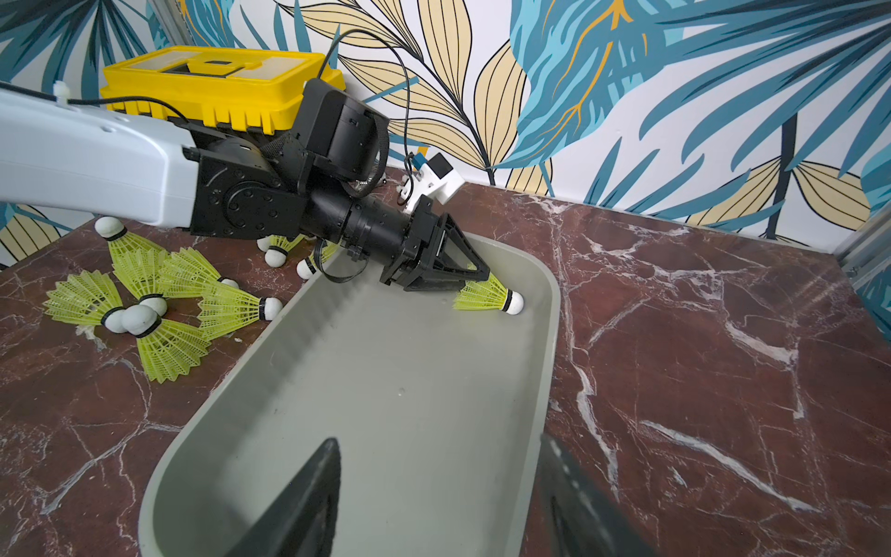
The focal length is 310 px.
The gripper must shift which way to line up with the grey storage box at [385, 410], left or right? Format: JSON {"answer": "left"}
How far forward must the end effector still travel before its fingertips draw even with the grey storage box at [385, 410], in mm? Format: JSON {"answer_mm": 158}
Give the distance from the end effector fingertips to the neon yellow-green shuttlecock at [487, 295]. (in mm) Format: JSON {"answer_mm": 275}
